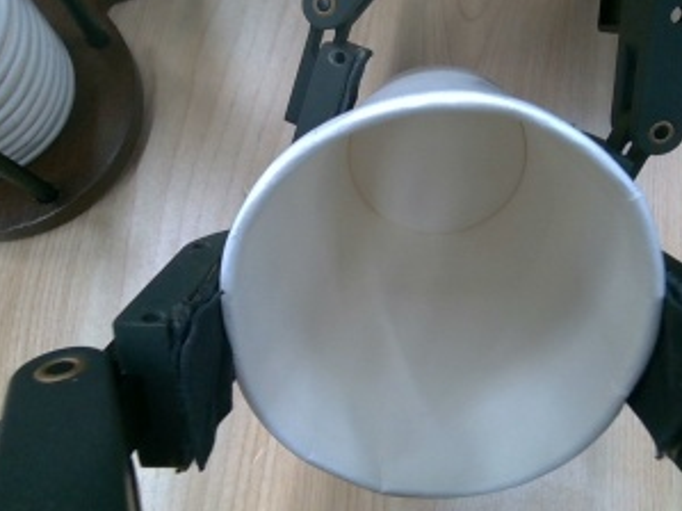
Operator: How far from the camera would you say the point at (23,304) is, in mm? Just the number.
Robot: 188
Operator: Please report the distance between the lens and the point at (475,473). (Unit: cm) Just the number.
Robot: 8.8
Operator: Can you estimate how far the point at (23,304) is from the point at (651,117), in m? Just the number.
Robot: 0.205
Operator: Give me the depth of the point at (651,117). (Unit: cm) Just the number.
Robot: 8.7
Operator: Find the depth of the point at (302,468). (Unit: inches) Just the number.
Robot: 7.2
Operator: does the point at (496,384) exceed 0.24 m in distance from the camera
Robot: No
